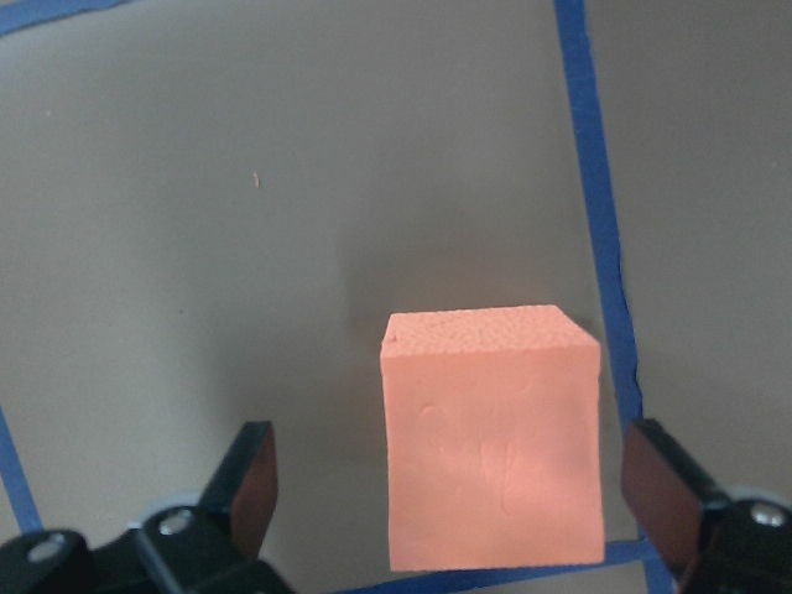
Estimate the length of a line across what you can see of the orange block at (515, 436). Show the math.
Physical span ≈ 5.7 cm
Opposite edges: (387, 443), (599, 433)
Apparent span = √((599 - 387)² + (443 - 433)²) = 212 px
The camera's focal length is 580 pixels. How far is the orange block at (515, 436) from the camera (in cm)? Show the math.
Distance = focal length × physical span / apparent span = 580 × 5.7 / 212 = 15.6 cm
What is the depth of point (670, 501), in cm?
11.8
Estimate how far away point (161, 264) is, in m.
0.213
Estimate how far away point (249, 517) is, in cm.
12.2
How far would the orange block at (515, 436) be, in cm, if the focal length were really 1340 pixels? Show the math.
Distance = focal length × physical span / apparent span = 1340 × 5.7 / 212 = 36.0 cm
